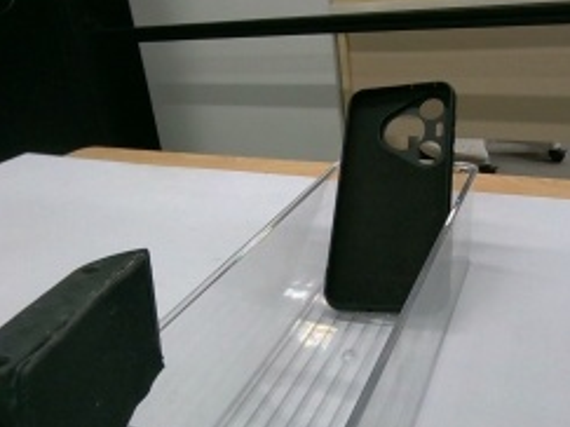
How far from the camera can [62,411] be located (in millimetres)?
69

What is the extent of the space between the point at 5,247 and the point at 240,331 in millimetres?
318

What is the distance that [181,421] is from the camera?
237 mm

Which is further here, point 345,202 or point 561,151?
point 561,151

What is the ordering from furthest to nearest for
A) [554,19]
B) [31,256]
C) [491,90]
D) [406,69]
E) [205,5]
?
[205,5] > [406,69] > [491,90] > [554,19] > [31,256]

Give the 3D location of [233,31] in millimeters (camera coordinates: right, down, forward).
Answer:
(-126, -462, 1340)

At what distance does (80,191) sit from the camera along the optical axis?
60.5 centimetres

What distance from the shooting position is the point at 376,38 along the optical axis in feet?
4.897

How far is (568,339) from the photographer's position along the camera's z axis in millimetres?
267

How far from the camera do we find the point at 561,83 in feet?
4.236

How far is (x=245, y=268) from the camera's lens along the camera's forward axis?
0.268m

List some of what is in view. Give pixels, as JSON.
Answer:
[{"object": "clear tray", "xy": [317, 388]}]

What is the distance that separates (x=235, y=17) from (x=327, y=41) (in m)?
0.306

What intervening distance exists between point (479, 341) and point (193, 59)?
1.701m

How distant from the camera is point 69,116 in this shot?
169.4 cm

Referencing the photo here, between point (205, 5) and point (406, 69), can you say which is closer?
point (406, 69)

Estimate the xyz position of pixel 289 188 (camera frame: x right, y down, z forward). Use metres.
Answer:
(0.006, -0.025, 0.527)

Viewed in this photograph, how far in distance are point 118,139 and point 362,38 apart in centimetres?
84.5
